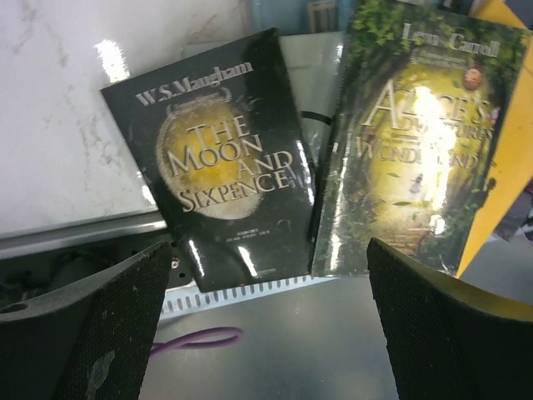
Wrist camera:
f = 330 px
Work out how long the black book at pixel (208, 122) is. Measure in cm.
21.2
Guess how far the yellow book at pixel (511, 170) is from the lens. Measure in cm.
30.9
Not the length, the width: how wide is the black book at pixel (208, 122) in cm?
14.3
